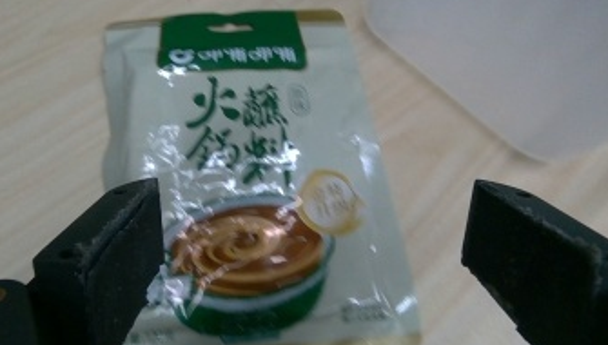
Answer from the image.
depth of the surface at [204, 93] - 183 mm
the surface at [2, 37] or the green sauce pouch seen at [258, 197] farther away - the surface at [2, 37]
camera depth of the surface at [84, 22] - 209 mm
